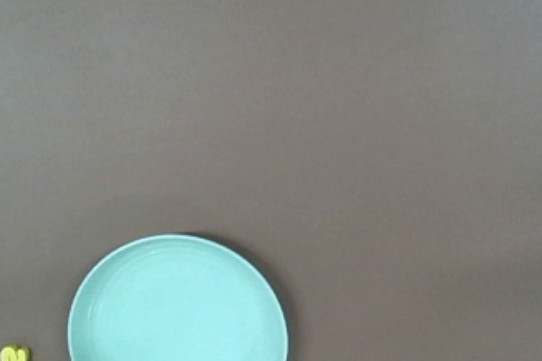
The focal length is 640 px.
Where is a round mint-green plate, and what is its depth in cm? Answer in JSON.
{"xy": [178, 330], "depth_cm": 59.2}
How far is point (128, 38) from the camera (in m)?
0.55
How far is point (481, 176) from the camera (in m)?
0.56
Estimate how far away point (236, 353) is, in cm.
59.3
